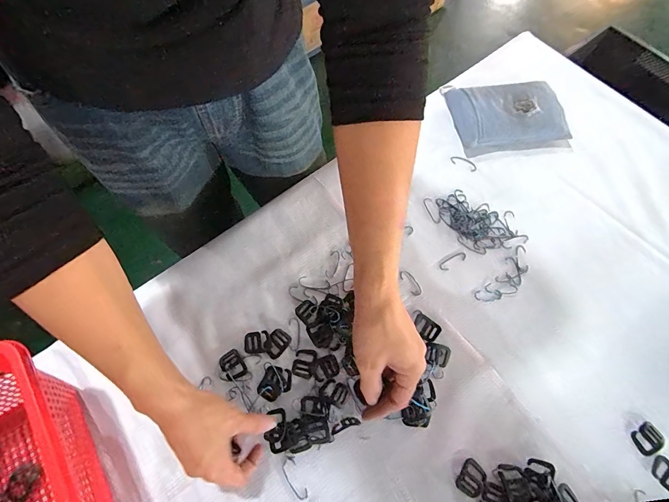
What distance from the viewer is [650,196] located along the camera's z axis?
1.745ft

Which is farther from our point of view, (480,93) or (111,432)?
(480,93)

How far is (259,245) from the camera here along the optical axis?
0.466 meters

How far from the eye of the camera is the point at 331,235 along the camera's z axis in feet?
1.562

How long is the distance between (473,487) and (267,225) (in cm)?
38.4

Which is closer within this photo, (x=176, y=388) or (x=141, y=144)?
(x=176, y=388)

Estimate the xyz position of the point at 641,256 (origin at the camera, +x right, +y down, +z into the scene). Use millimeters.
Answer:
(406, 8, 481)

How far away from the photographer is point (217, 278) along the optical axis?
44.2 centimetres

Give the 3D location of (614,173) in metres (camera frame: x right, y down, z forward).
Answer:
(0.419, -0.116, 0.544)

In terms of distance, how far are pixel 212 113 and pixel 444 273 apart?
33.9cm

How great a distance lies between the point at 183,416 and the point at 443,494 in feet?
0.909

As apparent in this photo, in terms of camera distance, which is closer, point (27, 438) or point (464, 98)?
point (27, 438)

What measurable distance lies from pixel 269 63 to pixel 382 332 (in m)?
0.297

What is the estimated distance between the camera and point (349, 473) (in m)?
0.363

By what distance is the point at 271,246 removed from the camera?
0.467 meters

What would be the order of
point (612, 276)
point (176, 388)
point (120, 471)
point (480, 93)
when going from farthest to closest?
1. point (480, 93)
2. point (612, 276)
3. point (120, 471)
4. point (176, 388)

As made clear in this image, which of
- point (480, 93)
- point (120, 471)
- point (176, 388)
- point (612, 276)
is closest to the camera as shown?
point (176, 388)

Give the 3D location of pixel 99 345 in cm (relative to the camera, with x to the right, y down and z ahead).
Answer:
(-18.2, 7.3, 25.8)

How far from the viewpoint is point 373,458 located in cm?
37.2

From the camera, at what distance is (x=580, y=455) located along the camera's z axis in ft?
1.249

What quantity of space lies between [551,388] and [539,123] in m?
0.372

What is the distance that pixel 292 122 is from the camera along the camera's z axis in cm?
44.8

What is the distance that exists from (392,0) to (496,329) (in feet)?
1.203
